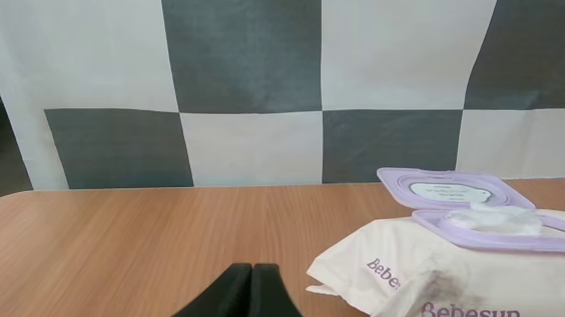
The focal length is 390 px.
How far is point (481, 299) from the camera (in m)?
0.203
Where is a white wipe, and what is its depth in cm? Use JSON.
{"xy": [504, 220], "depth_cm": 24.6}
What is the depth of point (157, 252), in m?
0.361
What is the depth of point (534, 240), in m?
0.228
